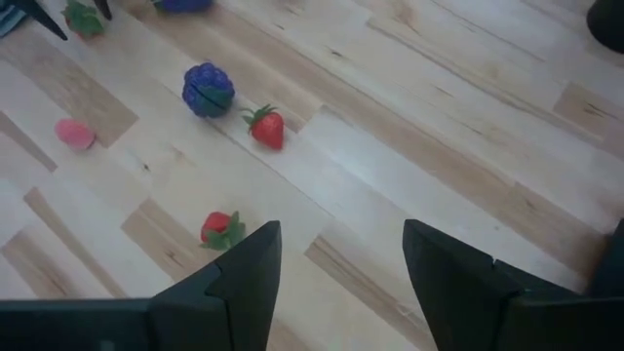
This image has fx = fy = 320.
If the gripper moved a little to the left in this view, would it get closer to the pink ball?
yes
Which side of the pink ball is its near side to the gripper, left or right, as the camera sees it?
right
In the camera image, does the strawberry at (265, 122) fail to be on the gripper's right?
yes
